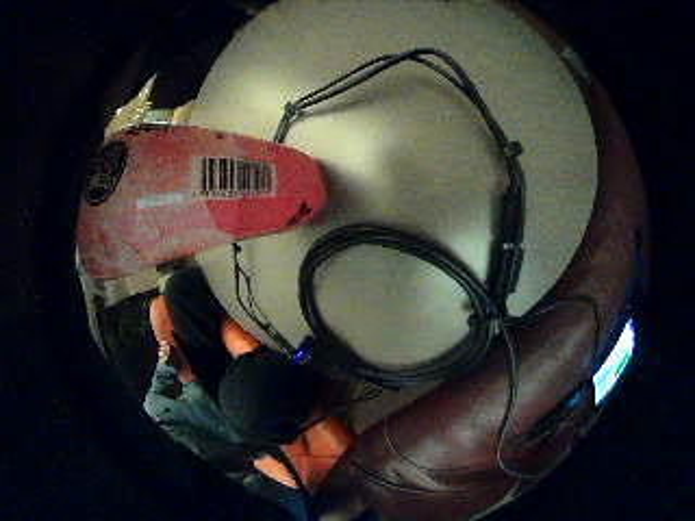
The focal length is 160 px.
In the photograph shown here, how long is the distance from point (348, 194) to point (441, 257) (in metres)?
0.079

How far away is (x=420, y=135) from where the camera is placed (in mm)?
86

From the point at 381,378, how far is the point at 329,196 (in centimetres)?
18.1

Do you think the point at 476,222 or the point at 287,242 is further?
the point at 287,242

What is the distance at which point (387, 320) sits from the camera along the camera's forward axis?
133mm

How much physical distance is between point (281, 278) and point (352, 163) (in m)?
0.138

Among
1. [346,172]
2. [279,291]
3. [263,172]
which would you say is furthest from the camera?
[279,291]

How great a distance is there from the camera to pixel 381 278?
126 millimetres

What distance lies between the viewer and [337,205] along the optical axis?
12.5 cm

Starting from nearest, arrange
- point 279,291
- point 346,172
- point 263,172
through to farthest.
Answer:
point 263,172 < point 346,172 < point 279,291

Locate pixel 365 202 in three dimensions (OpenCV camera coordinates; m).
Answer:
(0.009, -0.035, 0.115)

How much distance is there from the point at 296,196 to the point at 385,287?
9.2 cm

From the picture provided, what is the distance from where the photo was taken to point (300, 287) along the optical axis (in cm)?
14.8

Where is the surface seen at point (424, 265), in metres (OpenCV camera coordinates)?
(0.051, 0.011, 0.110)

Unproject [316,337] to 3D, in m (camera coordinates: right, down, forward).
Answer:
(-0.039, 0.092, 0.160)

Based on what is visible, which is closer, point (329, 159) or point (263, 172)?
point (263, 172)

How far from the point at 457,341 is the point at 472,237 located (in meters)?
0.086

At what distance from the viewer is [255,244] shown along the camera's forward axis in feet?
0.581

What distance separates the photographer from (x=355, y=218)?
0.122 m

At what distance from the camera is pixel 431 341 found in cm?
12.0

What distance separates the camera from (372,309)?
0.137 meters

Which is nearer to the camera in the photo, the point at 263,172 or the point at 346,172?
the point at 263,172

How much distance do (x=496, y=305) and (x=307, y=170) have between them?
0.503ft
